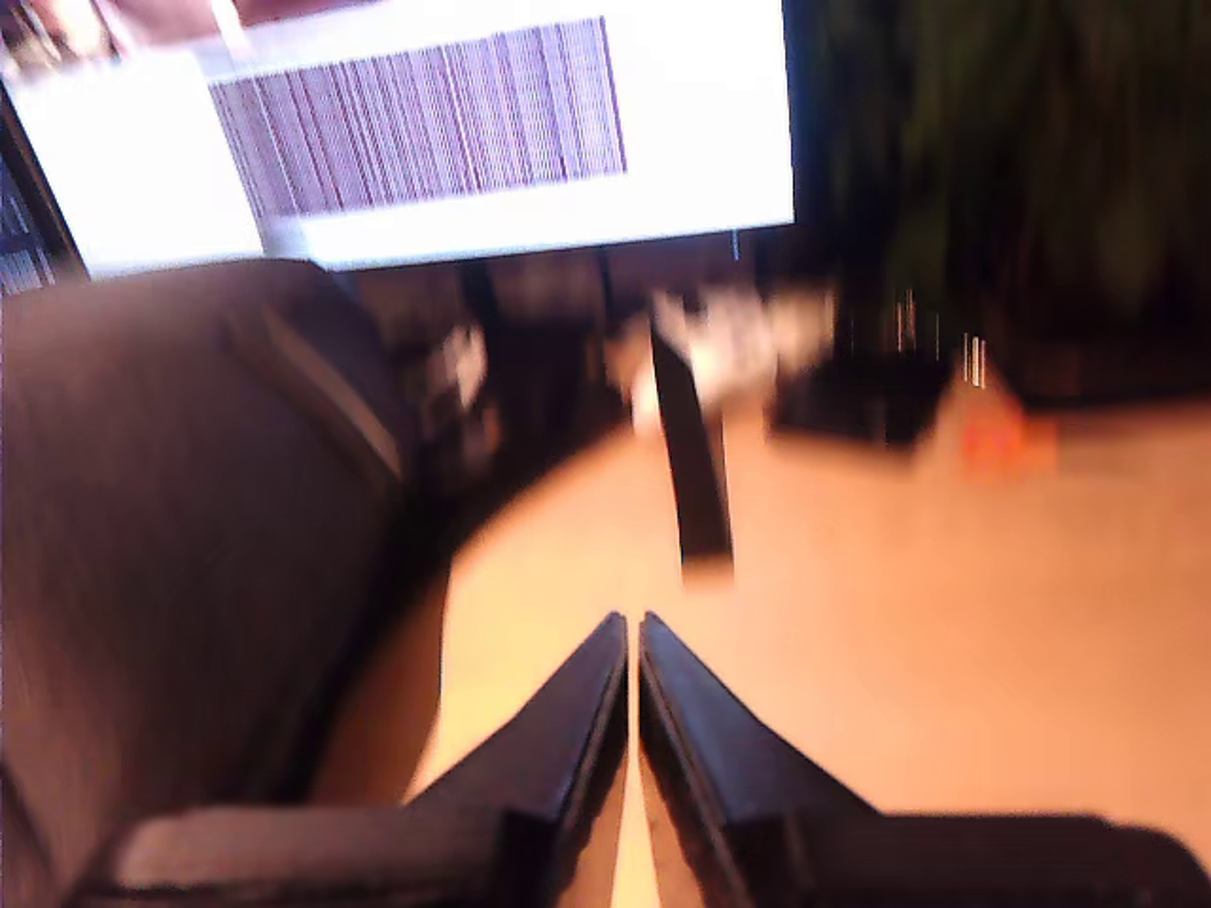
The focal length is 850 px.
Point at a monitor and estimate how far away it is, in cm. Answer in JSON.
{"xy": [343, 133], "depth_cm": 57.1}
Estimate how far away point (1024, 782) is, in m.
0.326
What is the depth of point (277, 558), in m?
0.380
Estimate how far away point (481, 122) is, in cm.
55.1
